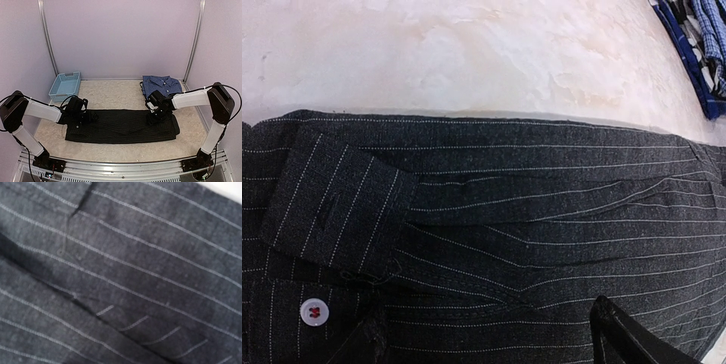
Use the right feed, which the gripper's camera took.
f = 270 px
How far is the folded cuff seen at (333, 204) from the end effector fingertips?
That's about 7 cm.
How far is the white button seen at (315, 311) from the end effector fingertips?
That's about 7 cm.
